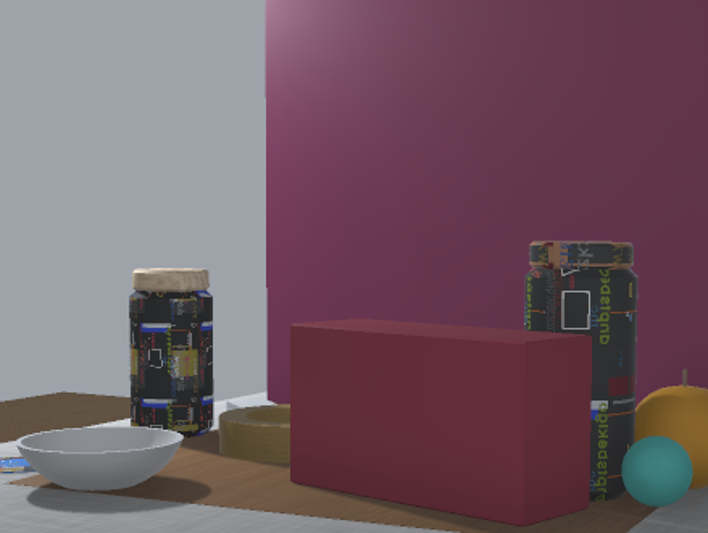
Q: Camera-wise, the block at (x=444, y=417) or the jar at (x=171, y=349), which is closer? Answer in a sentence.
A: It's the block.
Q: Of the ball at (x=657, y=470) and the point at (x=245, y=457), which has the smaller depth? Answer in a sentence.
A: The nearer one is the ball at (x=657, y=470).
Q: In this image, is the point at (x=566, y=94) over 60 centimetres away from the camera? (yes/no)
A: Yes
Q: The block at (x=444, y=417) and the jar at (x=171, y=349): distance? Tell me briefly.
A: Just about 30.8 centimetres.
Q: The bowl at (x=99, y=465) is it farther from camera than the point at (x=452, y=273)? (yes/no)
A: No
